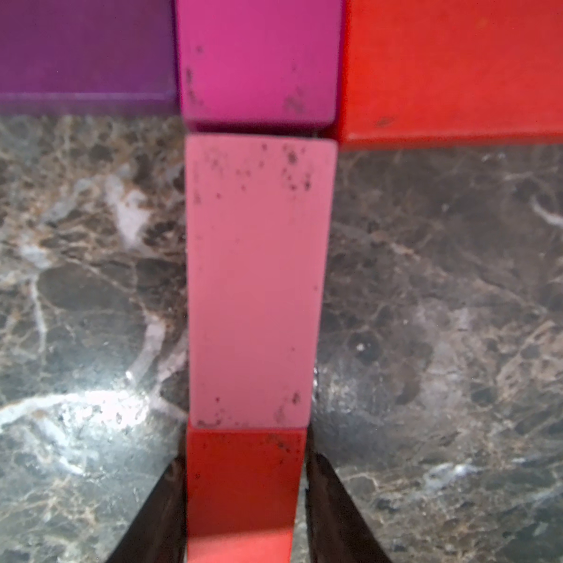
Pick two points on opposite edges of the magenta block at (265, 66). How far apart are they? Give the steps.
Physical span ≈ 2.9 cm
Edges: (178, 66), (340, 66)
Span in the image = 340 - 178 = 162 px
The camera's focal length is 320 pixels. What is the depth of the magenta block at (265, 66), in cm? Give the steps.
Depth = focal length × physical span / span in the image = 320 × 2.9 / 162 = 5.7 cm
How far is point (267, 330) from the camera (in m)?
0.07
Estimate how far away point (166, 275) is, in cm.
8.0
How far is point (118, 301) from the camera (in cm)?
8.2
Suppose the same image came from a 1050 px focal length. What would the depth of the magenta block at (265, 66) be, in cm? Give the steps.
Depth = focal length × physical span / span in the image = 1050 × 2.9 / 162 = 18.8 cm
